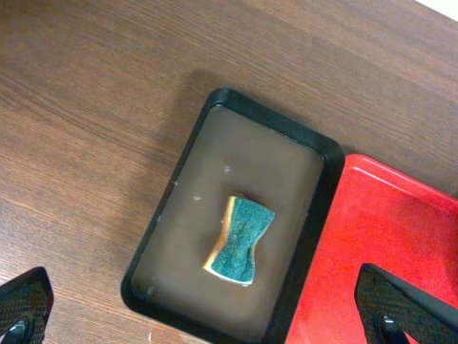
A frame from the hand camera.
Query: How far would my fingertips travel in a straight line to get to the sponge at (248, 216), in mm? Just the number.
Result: 275
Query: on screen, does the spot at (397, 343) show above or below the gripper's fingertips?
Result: below
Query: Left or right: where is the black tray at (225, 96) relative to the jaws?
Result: right
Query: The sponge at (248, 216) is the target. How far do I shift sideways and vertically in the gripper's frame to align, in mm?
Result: right: 50; down: 134
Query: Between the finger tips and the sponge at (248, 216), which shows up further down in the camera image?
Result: the finger tips
